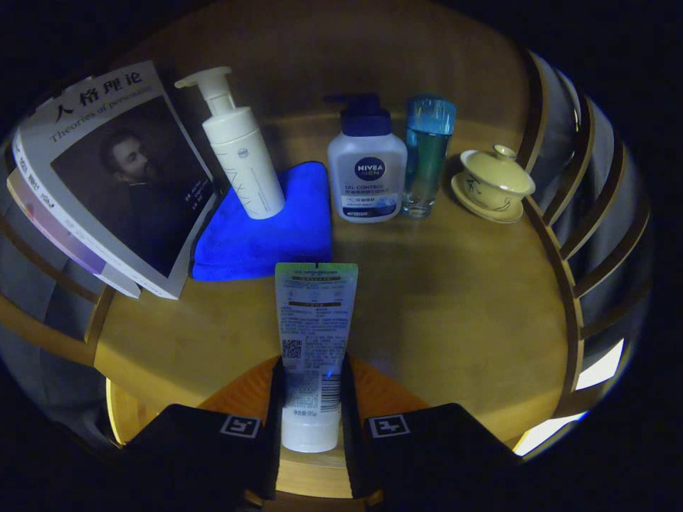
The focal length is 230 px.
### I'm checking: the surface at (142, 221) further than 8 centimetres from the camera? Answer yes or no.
yes

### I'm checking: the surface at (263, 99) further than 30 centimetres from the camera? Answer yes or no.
no

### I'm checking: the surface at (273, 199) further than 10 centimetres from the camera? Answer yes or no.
yes

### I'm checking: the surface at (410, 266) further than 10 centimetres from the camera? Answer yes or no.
yes

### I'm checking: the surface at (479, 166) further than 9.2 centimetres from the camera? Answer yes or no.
yes

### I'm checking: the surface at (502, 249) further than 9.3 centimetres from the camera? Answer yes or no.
yes

